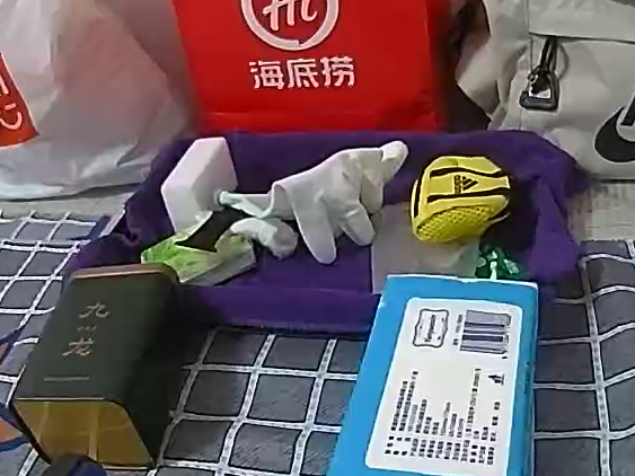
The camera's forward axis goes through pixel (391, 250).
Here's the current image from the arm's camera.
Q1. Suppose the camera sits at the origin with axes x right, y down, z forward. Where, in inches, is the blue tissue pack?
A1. 0.6, 2.9, 12.9

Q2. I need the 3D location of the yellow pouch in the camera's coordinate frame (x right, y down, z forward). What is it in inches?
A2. 1.4, -1.8, 19.2

